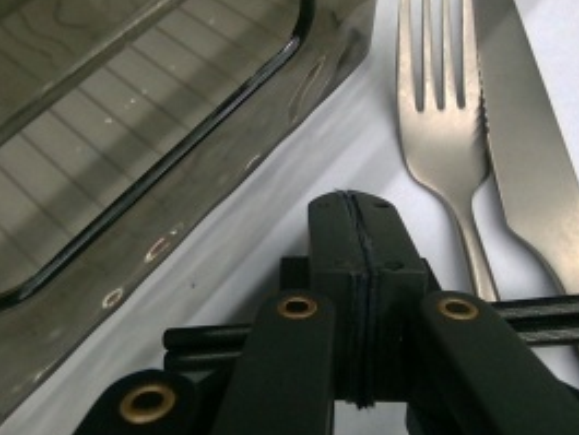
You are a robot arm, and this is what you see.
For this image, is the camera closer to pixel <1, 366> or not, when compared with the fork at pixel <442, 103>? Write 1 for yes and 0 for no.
1
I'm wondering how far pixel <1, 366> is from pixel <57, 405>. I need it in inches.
0.9 in
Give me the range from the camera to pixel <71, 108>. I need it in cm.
14.3 cm
